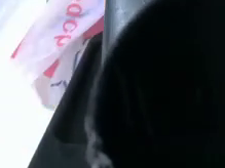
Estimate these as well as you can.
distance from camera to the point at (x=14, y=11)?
21.2 cm
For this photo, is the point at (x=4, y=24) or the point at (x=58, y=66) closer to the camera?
the point at (x=4, y=24)
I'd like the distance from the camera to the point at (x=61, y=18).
24.1 cm
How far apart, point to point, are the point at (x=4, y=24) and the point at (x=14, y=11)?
1.0 cm
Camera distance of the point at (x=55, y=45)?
25.4 cm
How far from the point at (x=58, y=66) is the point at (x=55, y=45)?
1.7 cm
